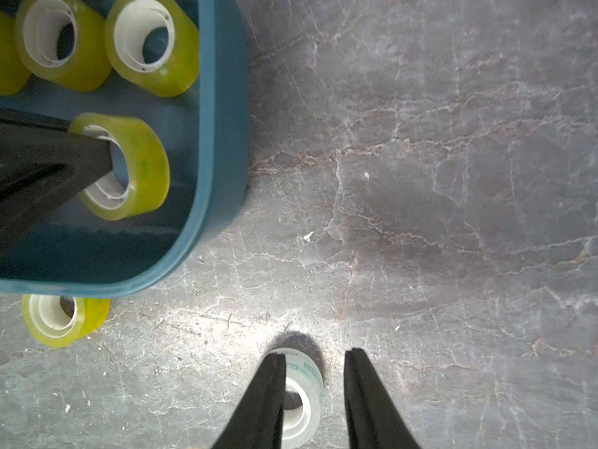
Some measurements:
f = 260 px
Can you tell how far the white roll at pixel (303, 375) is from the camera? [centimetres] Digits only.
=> 14.9
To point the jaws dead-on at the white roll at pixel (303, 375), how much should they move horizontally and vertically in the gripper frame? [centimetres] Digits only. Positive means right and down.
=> (-0.7, 5.0)
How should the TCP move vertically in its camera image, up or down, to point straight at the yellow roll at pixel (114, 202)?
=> up
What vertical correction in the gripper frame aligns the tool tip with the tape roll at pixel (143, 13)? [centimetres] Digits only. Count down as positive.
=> -11.9
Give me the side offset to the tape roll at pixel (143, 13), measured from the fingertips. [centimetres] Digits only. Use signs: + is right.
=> -9.6
